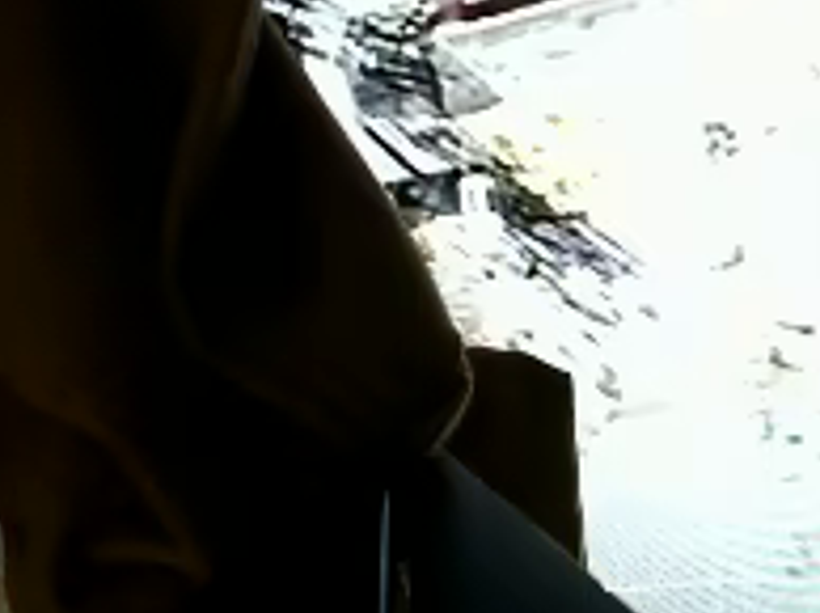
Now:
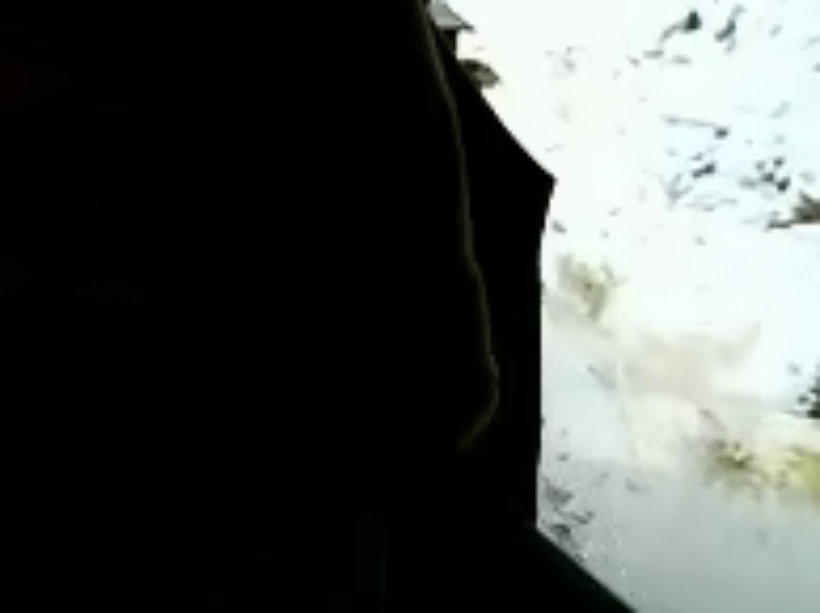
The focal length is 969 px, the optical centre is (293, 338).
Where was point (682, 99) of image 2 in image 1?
out of view
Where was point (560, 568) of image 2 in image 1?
on the gripper
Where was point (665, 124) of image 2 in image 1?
out of view
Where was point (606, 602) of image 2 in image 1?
on the gripper
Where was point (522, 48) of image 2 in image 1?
out of view
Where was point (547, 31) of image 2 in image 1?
out of view
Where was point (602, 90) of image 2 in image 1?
out of view
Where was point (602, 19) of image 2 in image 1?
out of view
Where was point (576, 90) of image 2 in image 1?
out of view
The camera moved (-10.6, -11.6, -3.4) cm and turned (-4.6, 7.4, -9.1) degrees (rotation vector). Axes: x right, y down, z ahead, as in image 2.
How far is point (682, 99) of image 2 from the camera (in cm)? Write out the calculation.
Same point in image 1: out of view, so can't triangulate
Depth ≈ 26.0 cm
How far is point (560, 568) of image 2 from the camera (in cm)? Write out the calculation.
Same point in image 1: it moves with the camera, so can't triangulate
Depth ≈ 11.3 cm
